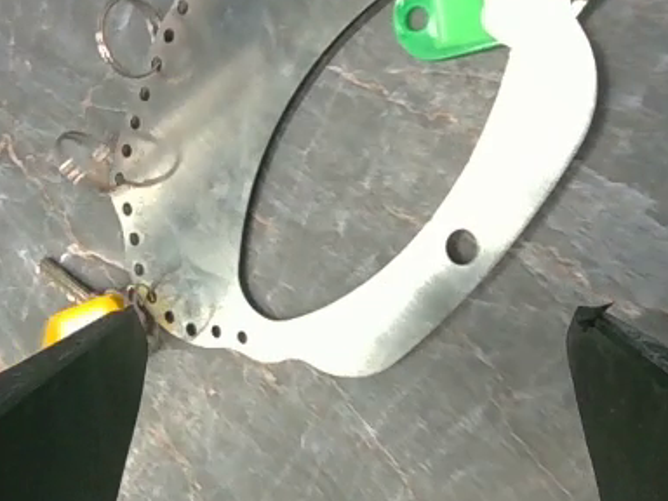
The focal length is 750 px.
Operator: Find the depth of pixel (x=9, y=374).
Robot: 11.0 centimeters or so.
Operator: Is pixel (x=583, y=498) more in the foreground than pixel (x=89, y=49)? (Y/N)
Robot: Y
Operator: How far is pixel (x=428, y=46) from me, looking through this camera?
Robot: It's about 18.2 centimeters away.
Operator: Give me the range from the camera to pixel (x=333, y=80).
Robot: It's 19.8 centimeters away.
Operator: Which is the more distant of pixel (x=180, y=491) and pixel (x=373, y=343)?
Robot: Pixel (x=180, y=491) is the farther one.
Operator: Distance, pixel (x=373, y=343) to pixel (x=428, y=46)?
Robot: About 7.8 centimeters, straight-line.
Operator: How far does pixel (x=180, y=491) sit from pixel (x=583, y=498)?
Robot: My estimate is 12.9 centimeters.
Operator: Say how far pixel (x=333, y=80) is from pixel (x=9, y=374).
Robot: 11.8 centimeters
